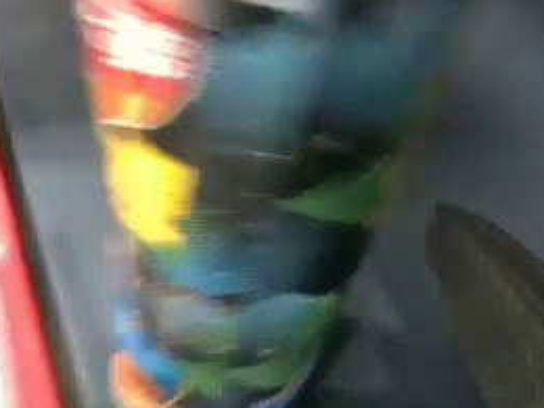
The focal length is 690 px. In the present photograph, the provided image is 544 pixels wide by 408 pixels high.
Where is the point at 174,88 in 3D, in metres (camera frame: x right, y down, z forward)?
(-0.015, -0.017, 0.103)

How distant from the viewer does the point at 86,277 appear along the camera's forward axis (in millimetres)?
268

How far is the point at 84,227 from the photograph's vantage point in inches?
11.11

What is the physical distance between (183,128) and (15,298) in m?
0.178

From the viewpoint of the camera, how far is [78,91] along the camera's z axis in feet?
1.092

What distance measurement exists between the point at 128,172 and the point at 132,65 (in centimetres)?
2.7

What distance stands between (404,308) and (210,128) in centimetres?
18.8

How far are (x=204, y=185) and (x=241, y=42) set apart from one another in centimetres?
3.0

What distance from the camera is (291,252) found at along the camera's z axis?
0.134 meters

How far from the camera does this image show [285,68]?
99 mm

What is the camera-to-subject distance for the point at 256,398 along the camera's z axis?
18.9 cm

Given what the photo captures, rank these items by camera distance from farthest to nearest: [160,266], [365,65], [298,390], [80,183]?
[80,183], [298,390], [160,266], [365,65]

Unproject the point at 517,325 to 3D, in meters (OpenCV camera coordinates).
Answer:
(0.032, 0.017, 0.101)

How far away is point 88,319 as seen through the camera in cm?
25.6

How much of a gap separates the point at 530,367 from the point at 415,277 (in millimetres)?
191

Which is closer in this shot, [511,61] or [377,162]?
[377,162]

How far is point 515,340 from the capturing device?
102 millimetres

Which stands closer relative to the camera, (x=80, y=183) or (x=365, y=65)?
(x=365, y=65)

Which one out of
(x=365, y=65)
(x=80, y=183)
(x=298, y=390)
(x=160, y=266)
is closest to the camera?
(x=365, y=65)

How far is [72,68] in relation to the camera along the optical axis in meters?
0.342

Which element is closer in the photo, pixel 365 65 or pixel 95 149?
pixel 365 65

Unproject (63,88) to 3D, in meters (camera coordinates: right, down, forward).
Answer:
(-0.103, -0.058, 0.333)
